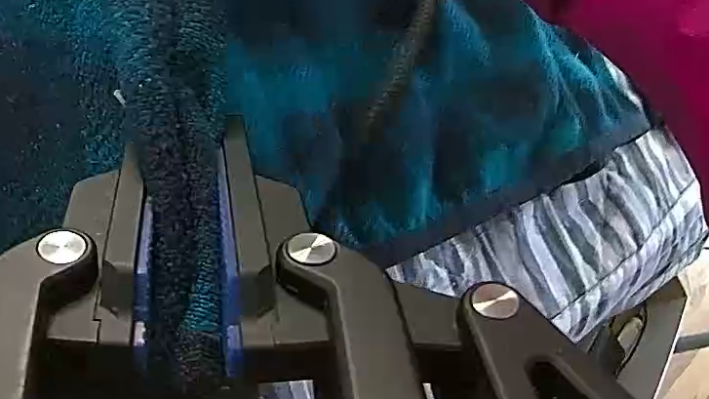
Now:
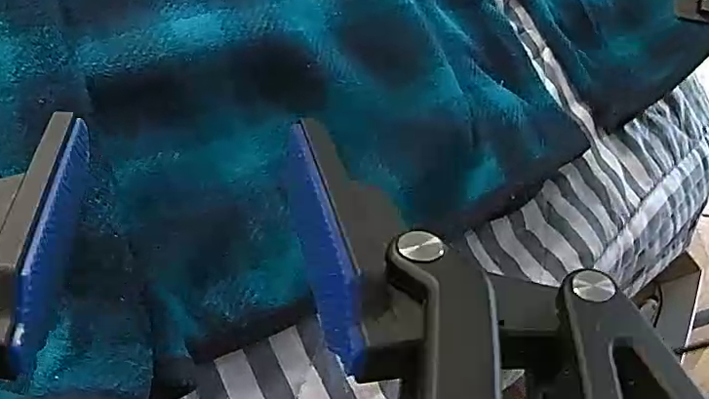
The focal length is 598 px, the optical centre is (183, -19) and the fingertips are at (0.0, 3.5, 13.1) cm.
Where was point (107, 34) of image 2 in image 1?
out of view
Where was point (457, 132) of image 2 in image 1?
[546, 90]
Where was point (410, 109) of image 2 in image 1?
[508, 60]
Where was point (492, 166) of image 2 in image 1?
[573, 128]
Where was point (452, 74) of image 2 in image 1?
[541, 35]
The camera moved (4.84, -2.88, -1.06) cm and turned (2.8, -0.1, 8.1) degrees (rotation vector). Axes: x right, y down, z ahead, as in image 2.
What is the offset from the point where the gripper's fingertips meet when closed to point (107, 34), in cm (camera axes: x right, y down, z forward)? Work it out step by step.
In image 1: out of view, so can't triangulate
Depth: about 22.4 cm
Right of the camera = (x - centre x) * depth / focal length = (107 - 183) * 22.4 / 598 = -2.8 cm
Down from the camera = (y - centre y) * depth / focal length = (34 - (-19)) * 22.4 / 598 = 2.0 cm
Offset = (right, down, depth) - fingertips = (-2.8, 2.0, 22.4) - (0.0, 3.5, 13.1) = (-2.8, -1.5, 9.3) cm
Between the fingers? no
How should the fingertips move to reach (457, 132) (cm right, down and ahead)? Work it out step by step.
In image 1: (546, 90)
Lens distortion: too large to triangulate
Depth: about 23.3 cm
Right of the camera: about 11.8 cm
Down from the camera: about 6.5 cm
Offset = (right, down, depth) - fingertips = (11.8, 6.5, 23.3) - (0.0, 3.5, 13.1) = (11.8, 3.0, 10.2) cm
Between the fingers? no
